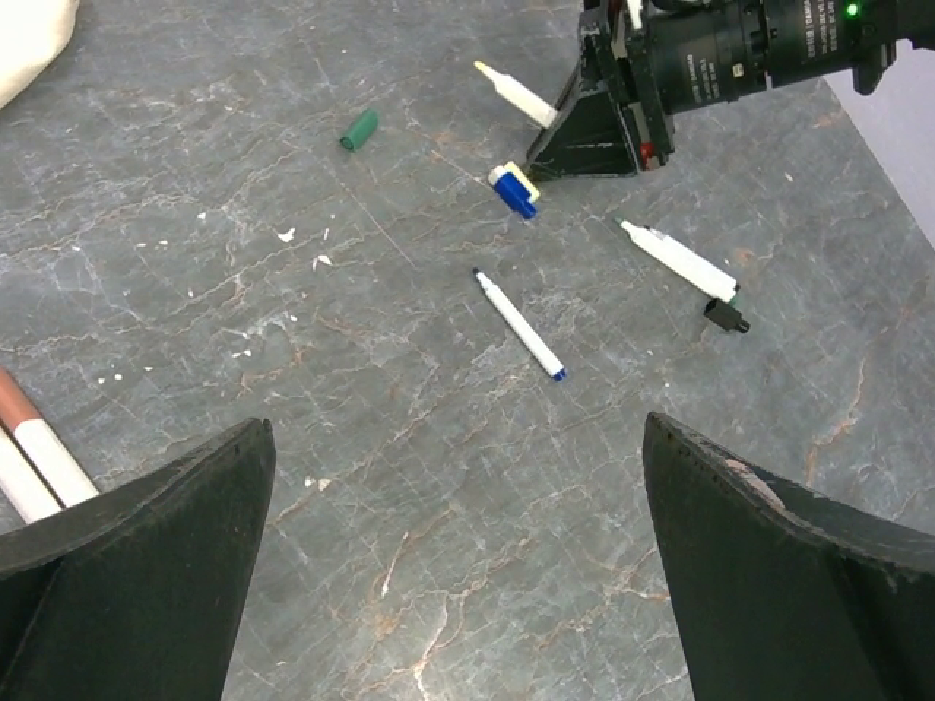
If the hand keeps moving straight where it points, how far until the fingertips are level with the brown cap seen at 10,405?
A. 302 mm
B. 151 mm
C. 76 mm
C.
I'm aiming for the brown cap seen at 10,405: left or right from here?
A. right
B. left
B.
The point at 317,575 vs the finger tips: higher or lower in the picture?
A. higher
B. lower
B.
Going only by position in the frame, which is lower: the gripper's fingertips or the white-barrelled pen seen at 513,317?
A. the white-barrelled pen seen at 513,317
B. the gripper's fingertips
B.
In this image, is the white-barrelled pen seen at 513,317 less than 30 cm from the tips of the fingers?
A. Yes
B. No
A.
